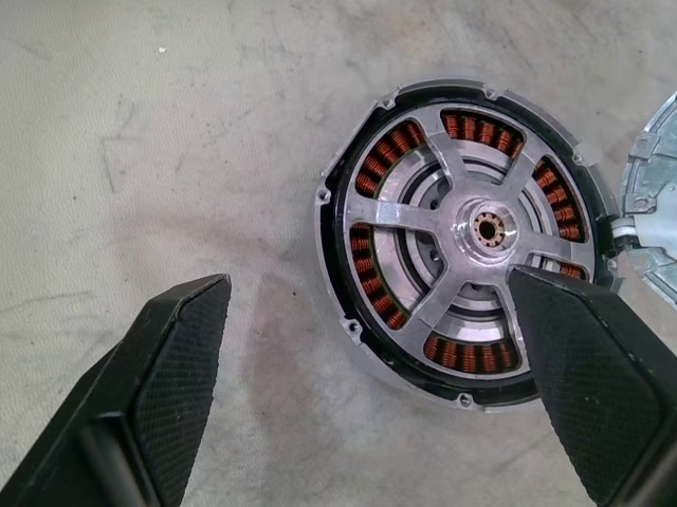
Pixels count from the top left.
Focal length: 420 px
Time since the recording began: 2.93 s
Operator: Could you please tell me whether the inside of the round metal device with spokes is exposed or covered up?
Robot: Its inside is exposed, with the inner parts visible between the spokes.
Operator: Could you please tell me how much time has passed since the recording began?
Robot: 2.93 s have passed since the recording began.
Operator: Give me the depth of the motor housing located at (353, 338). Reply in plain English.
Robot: The motor housing located at (353, 338) sits 0.114 meters from the camera.
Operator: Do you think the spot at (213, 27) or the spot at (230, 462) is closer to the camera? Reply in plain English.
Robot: Checking the spot at (213, 27) against the spot at (230, 462), the one with less depth is the spot at (230, 462).
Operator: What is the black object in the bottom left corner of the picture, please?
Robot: A gripper finger
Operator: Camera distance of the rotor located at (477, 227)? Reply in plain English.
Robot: The camera sees the rotor located at (477, 227) at a depth of 0.128 meters.
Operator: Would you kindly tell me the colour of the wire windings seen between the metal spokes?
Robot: The wire windings are a copper-orange colour.
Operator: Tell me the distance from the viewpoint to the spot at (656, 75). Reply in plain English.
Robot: The camera is separated from the spot at (656, 75) by 0.198 meters.
